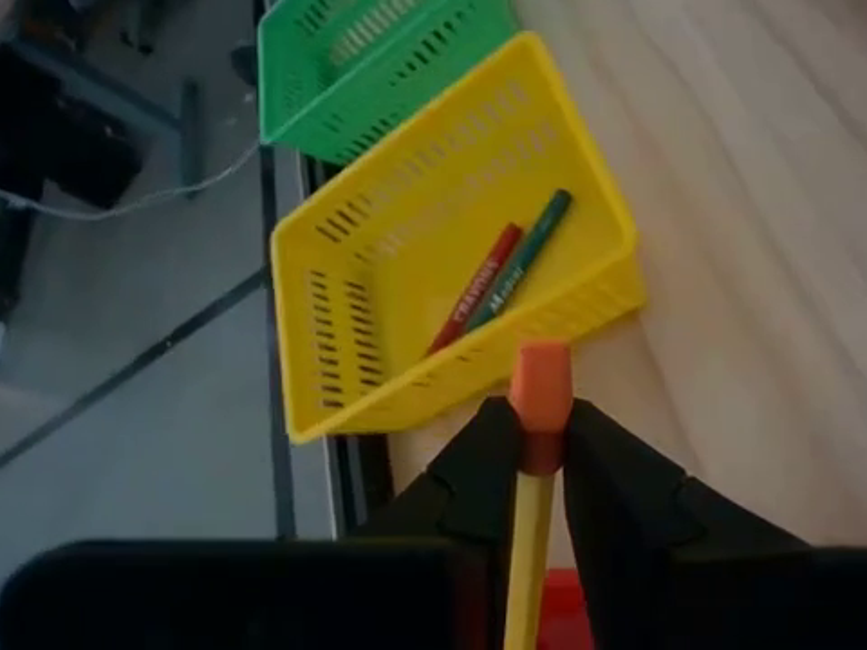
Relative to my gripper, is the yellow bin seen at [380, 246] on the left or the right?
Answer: Left.
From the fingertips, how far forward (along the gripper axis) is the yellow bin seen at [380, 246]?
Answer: ~20.0 centimeters.
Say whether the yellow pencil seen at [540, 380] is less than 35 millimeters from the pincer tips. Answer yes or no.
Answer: Yes.
